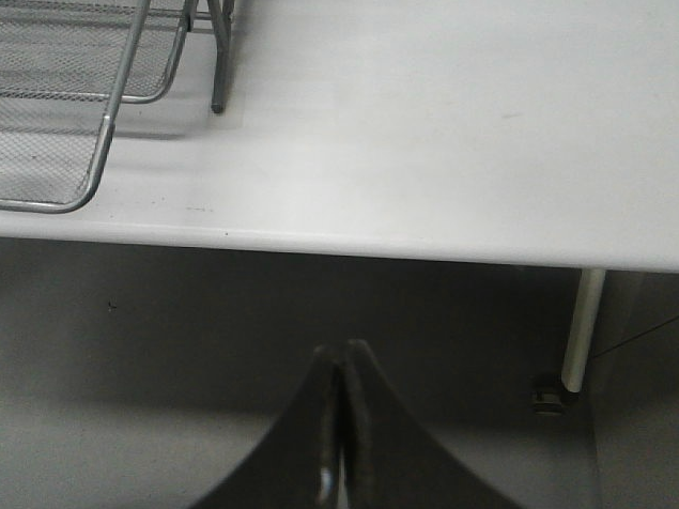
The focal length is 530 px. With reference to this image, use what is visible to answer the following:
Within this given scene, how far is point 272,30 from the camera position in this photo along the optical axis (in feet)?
1.556

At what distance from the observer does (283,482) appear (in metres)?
0.066

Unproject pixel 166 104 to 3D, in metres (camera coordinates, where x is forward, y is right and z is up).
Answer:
(0.443, -0.146, 0.127)

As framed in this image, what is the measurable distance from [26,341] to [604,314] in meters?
1.132

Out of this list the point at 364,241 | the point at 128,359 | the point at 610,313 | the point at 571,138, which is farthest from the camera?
the point at 128,359

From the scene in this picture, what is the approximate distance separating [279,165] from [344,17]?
16.5cm

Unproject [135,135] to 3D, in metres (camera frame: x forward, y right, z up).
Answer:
(0.431, -0.168, 0.098)

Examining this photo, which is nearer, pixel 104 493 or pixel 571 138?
pixel 571 138

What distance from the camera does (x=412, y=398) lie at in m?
1.059

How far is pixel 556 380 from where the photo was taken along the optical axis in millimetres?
1065

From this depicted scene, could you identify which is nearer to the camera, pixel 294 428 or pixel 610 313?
pixel 294 428

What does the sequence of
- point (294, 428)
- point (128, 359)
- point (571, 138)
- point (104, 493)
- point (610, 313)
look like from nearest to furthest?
point (294, 428) < point (571, 138) < point (610, 313) < point (104, 493) < point (128, 359)

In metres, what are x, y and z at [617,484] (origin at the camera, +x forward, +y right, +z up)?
(0.883, 0.456, -0.378)

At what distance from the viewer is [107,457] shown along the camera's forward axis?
102.8cm

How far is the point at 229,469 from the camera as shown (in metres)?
1.016

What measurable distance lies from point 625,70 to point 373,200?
0.253 meters

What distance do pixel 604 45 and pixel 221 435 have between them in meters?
0.914

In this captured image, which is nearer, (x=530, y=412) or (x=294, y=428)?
(x=294, y=428)

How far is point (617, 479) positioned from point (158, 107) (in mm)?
898

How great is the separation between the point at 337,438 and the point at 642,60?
503 mm

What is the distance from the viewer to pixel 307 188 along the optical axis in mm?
413

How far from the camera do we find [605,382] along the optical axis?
2.992 feet

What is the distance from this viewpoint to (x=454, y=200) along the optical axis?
409mm
